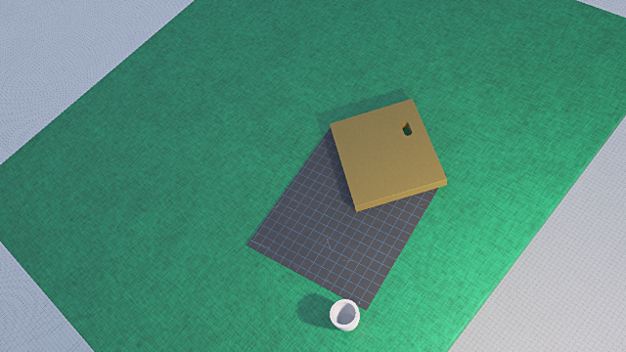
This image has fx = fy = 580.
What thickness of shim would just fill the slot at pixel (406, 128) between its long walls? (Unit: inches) 0.6 in
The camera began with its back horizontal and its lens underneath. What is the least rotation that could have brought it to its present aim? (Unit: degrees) 35 degrees
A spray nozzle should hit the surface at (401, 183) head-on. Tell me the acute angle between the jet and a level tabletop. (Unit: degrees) 90 degrees
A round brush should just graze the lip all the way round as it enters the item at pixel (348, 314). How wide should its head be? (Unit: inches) 1.4 in
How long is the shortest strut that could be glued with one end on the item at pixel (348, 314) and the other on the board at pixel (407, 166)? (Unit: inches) 7.1 in
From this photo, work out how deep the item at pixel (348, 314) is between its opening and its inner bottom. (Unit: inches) 1.4 in
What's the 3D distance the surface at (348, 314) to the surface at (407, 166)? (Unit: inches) 11.5 in
